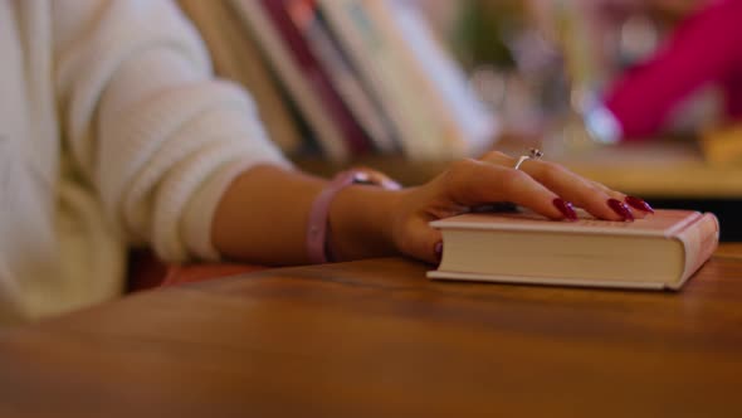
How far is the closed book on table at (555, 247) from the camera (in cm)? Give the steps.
Opposite edges: (441, 247), (717, 247)
Real size ≈ 22.5 cm
Size in the image = 717 - 441 = 276 px
Focal length ≈ 2100 px
Distance from the camera = focal length × real size / size in the image = 2100 × 22.5 / 276 = 171.2 cm
